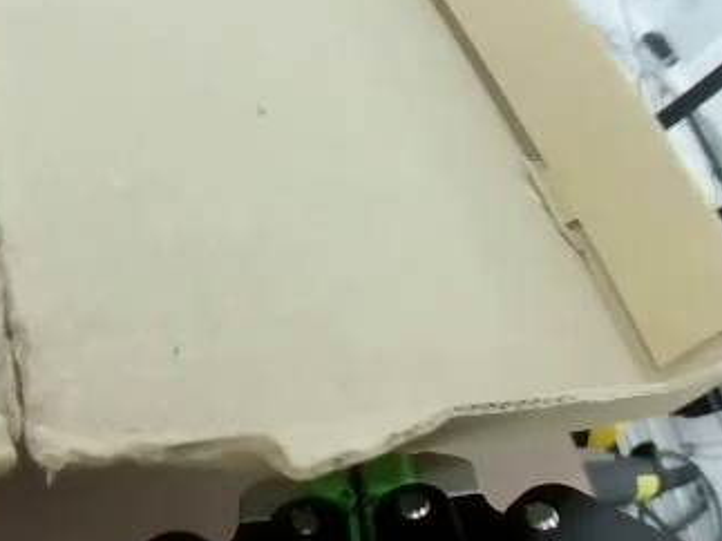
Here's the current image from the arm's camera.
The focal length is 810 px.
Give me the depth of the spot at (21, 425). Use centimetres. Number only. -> 9
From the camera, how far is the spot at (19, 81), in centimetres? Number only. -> 12
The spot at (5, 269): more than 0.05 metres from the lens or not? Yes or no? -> yes
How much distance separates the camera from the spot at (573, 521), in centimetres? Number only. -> 10
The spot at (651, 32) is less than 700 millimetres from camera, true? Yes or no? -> no
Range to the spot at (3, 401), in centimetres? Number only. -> 9
